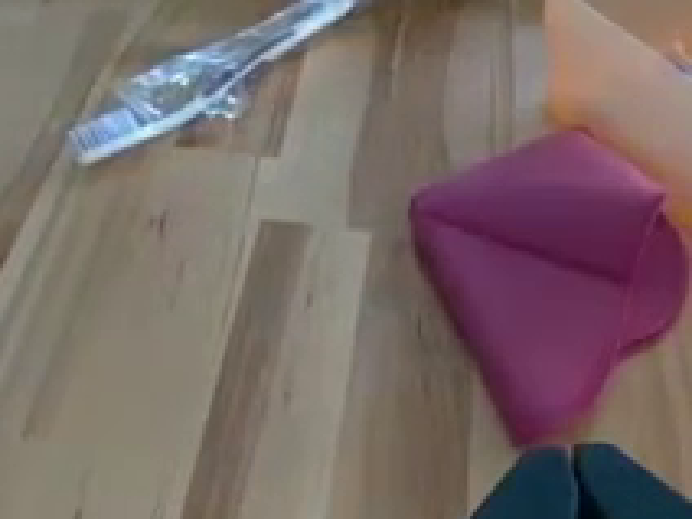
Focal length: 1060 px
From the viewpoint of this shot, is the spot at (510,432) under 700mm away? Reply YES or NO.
YES
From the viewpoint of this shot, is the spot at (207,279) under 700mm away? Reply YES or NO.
YES
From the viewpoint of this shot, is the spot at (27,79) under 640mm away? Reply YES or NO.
YES
